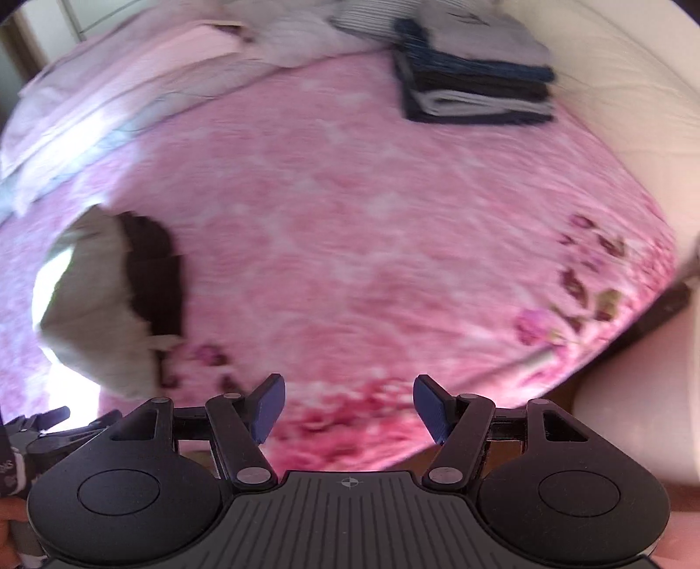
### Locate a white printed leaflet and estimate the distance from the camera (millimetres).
not found

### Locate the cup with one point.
no cup in view

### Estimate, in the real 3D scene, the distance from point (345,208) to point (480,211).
176 mm

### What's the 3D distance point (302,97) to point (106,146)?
496 mm

